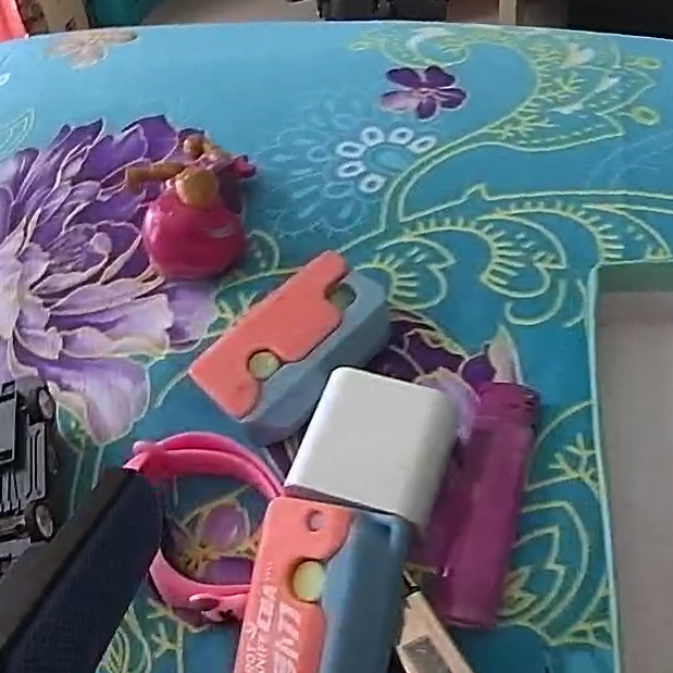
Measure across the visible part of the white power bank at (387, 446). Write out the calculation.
Physical span ≈ 4.2 cm
Edges: (310, 421), (445, 466)
Span in the image = √((445 - 310)² + (466 - 421)²) = 142 px
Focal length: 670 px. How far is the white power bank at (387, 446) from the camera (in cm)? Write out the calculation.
Depth = focal length · physical span / span in the image = 670 · 4.2 / 142 = 19.8 cm
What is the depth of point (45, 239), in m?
0.283
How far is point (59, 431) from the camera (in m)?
0.214
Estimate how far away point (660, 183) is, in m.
0.281
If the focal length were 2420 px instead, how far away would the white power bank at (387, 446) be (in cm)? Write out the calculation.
Depth = focal length · physical span / span in the image = 2420 · 4.2 / 142 = 71.6 cm
